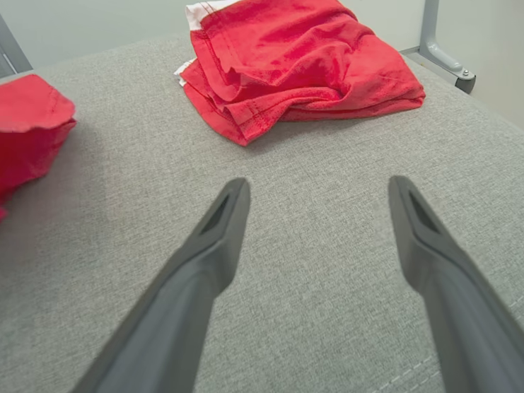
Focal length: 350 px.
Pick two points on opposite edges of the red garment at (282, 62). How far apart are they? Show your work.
True size ≈ 18.3 cm
Edge pixels: (184, 84), (382, 41)
Size in the image = sqrt((382 - 184)^2 + (84 - 41)^2) = 203 px
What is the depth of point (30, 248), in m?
0.198
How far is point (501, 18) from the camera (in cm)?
146.1
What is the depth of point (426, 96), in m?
0.307
